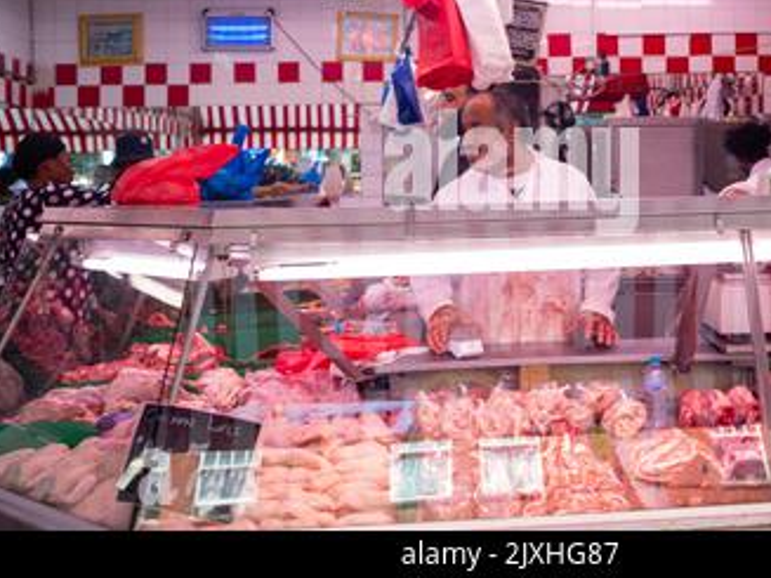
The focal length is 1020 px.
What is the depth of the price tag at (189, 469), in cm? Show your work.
Opposite edges: (118, 480), (255, 480)
True size: about 34.7 cm
Size in the image = 255 - 118 = 137 px
Distance = focal length * true size / size in the image = 1020 * 34.7 / 137 = 258.4 cm
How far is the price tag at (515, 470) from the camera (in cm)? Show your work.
Opposite edges: (478, 467), (544, 467)
True size: about 17.5 cm
Size in the image = 544 - 478 = 66 px
Distance = focal length * true size / size in the image = 1020 * 17.5 / 66 = 270.5 cm
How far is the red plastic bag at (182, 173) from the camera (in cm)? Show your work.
Opposite edges: (111, 201), (238, 148)
True size: about 41.3 cm
Size in the image = sqrt((238 - 111)^2 + (201 - 148)^2) = 138 px
Distance = focal length * true size / size in the image = 1020 * 41.3 / 138 = 305.3 cm
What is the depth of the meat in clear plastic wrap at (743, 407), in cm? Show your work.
Opposite edges: (739, 385), (748, 424)
True size: about 11.8 cm
Size in the image = sqrt((748 - 739)^2 + (424 - 385)^2) = 40 px
Distance = focal length * true size / size in the image = 1020 * 11.8 / 40 = 300.9 cm
